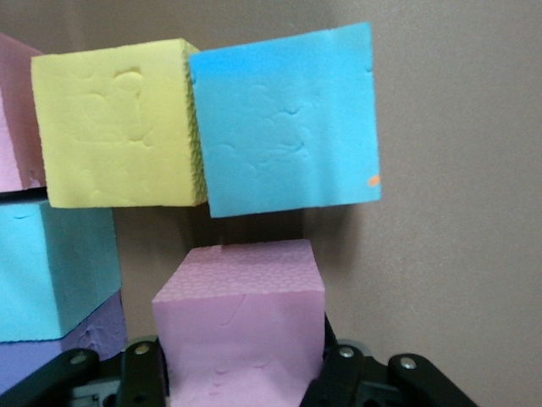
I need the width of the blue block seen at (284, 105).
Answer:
0.059 m
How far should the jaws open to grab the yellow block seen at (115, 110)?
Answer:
0.061 m
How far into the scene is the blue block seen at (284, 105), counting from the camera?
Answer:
0.109 m
